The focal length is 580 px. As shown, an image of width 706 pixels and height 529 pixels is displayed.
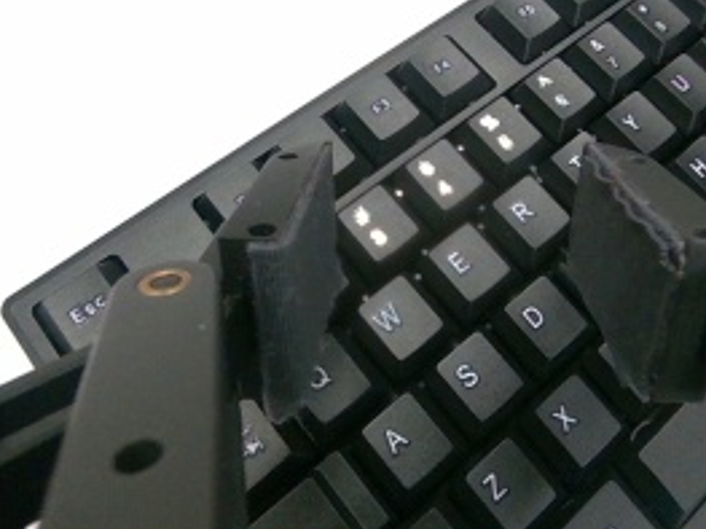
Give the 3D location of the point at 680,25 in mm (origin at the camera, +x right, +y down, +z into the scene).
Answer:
(85, -62, 140)

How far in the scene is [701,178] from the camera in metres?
0.127

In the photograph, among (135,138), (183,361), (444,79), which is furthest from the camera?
(135,138)

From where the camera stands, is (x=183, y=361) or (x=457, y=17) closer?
(x=183, y=361)

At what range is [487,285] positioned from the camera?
12.0cm

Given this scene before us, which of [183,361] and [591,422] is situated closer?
[183,361]

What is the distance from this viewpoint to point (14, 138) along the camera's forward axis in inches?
6.15

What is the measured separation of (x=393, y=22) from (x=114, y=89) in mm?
79

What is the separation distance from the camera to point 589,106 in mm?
134

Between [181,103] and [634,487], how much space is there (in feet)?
0.466

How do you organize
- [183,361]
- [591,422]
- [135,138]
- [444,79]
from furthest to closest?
[135,138] → [444,79] → [591,422] → [183,361]

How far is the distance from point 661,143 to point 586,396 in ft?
0.207

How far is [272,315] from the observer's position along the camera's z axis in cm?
8.4

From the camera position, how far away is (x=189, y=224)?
0.424 feet

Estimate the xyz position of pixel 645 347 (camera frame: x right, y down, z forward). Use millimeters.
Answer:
(41, 12, 77)

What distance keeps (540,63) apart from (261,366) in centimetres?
10.4

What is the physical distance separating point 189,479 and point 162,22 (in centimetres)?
14.9

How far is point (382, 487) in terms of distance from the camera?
0.111 m

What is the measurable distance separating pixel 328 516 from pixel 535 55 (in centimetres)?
11.7

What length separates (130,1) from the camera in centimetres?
17.1

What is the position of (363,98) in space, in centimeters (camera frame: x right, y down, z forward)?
(0.3, -3.9, 13.5)

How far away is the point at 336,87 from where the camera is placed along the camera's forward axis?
139 millimetres
